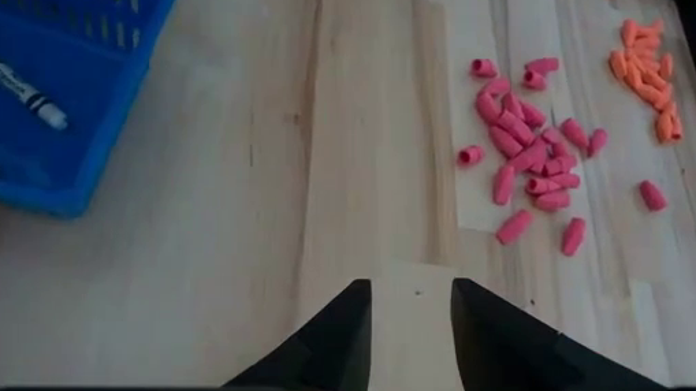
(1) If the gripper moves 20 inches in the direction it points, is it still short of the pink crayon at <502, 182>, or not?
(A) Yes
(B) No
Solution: B
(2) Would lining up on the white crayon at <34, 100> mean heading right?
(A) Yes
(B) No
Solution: B
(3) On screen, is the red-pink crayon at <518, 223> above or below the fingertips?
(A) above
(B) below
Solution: A
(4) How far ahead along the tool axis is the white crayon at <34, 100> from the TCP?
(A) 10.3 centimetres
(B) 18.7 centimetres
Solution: A
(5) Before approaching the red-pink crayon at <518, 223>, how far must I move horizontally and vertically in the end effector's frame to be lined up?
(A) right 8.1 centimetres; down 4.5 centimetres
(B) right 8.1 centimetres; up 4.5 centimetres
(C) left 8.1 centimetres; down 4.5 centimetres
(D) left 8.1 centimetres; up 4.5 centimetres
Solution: A
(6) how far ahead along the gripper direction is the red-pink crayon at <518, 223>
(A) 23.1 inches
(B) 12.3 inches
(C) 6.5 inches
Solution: C
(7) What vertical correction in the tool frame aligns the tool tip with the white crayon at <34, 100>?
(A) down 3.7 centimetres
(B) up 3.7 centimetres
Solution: B
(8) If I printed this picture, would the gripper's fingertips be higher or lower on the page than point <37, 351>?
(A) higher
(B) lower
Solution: A
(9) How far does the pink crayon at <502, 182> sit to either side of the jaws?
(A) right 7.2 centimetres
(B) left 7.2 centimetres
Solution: A
